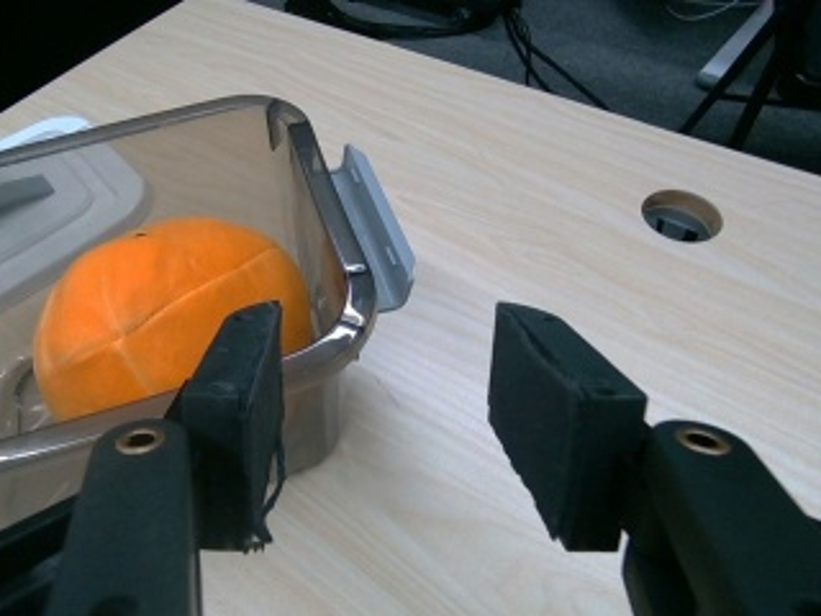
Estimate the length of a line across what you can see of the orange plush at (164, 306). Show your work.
Actual size: about 10.7 cm
Edge pixels: (34, 348), (293, 265)
Size in pixels = sqrt((293 - 34)^2 + (348 - 265)^2) = 272 px
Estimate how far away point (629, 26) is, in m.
1.634
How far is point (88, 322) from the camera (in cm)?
19.5
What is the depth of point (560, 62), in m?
1.552
